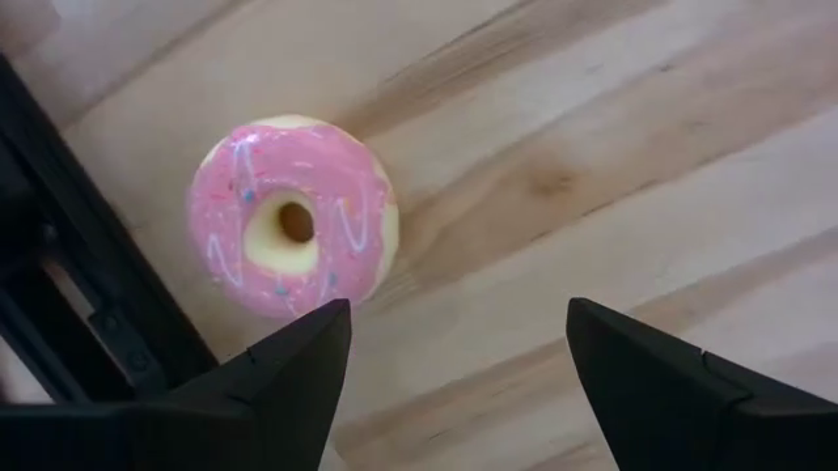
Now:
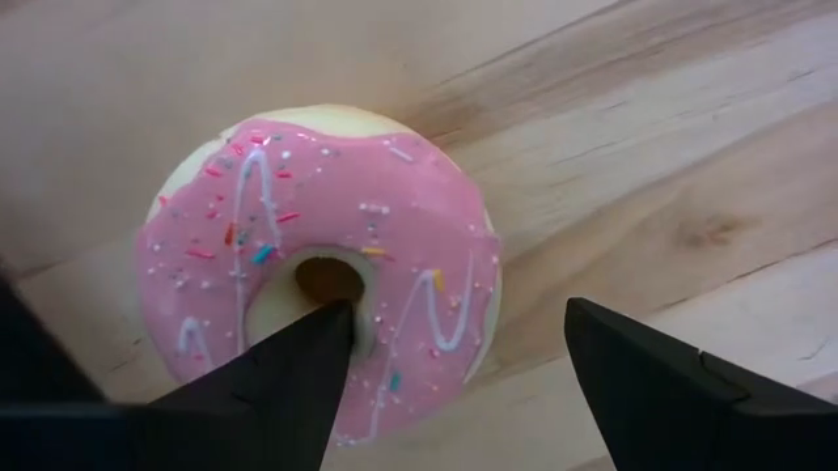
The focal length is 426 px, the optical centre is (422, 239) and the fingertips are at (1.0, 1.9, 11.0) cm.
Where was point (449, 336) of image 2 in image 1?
[359, 241]
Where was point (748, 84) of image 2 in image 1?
[559, 78]
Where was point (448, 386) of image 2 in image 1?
[365, 277]
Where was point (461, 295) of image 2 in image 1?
[361, 214]
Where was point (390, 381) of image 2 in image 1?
[329, 277]
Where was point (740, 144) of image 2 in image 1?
[562, 119]
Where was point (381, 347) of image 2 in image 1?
[322, 253]
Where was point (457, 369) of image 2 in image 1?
[368, 265]
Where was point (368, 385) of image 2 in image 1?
[316, 278]
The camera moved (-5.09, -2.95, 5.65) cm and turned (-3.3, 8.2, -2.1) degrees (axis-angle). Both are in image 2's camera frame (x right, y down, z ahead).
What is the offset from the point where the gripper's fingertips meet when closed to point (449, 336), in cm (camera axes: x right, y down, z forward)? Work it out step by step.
Same point in image 1: (359, 241)
Lens distortion: small
With the camera's turn undone = (359, 241) rotated by (3.3, -8.2, 2.1) degrees = (295, 213)
Parallax in x = 295 - 449 = -154 px
Pixels from centre = 295 - 422 = -127 px
Depth = (focal length × move right - pixels from centre × move ahead) / parallax = (426 × (-5.09) - (-127) × 5.65) / (-154) = (-2168.34 - (-717.55)) / (-154) = -1450.79 / (-154) = 9.4 cm
Right of the camera = (x - centre x) × depth / focal length = (449 - 422) × 9.4 / 426 = 0.6 cm
Down from the camera = (y - centre y) × depth / focal length = (336 - 239) × 9.4 / 426 = 2.1 cm
Offset = (right, down, depth) - fingertips = (0.6, 2.1, 9.4) - (1.0, 1.9, 11.0) = (-0.4, 0.2, -1.6) cm
Between the fingers? yes
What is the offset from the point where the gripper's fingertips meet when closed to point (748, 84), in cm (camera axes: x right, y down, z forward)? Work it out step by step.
Same point in image 1: (559, 78)
Lens distortion: small
With the camera's turn undone = (559, 78) rotated by (3.3, -8.2, 2.1) degrees = (503, 60)
Parallax in x = 503 - 748 = -245 px
Pixels from centre = 503 - 422 = 81 px
Depth = (focal length × move right - pixels from centre × move ahead) / parallax = (426 × (-5.09) - 81 × 5.65) / (-245) = (-2168.34 - 457.65) / (-245) = -2625.99 / (-245) = 10.7 cm
Right of the camera ≈ 8.3 cm
Down from the camera ≈ -4.0 cm
Offset = (right, down, depth) - fingertips = (8.3, -4.0, 10.7) - (1.0, 1.9, 11.0) = (7.3, -5.9, -0.3) cm
Between the fingers? no
